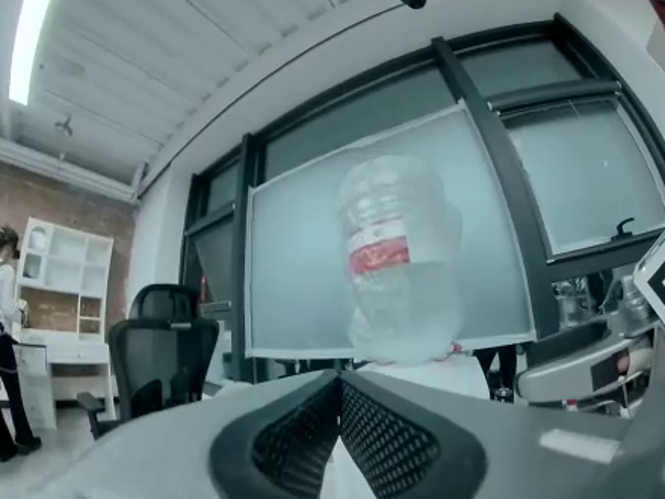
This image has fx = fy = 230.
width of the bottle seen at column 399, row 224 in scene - 9.3 inches.
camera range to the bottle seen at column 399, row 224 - 17.2 inches.
